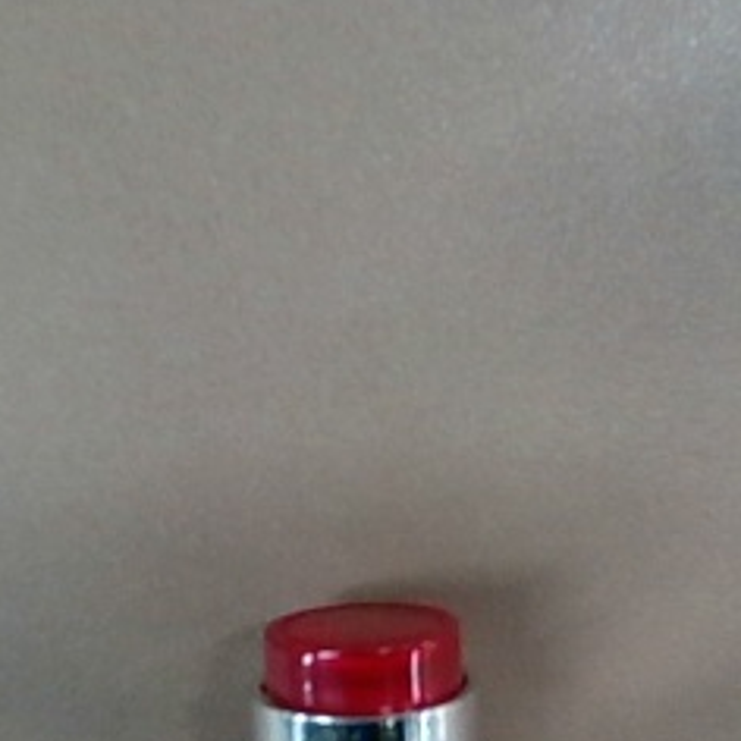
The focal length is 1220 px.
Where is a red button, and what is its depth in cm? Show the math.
Pixel: (362, 654)
Opposite edges: (265, 660), (459, 660)
Size in the image = 459 - 265 = 194 px
Physical size ≈ 2.2 cm
Distance = focal length × physical size / size in the image = 1220 × 2.2 / 194 = 13.8 cm
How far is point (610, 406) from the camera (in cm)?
15.1
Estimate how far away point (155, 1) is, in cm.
14.3
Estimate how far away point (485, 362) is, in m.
0.150
